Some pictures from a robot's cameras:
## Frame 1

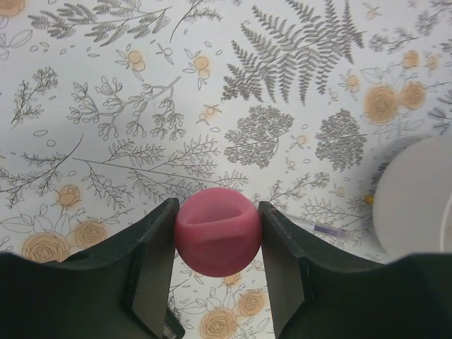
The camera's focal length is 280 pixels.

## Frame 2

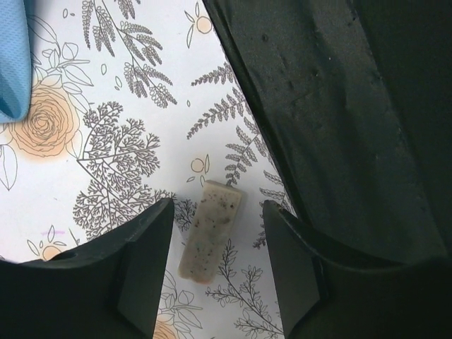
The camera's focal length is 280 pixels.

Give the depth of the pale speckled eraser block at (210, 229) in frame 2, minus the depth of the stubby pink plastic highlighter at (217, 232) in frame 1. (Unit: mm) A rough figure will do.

25 millimetres

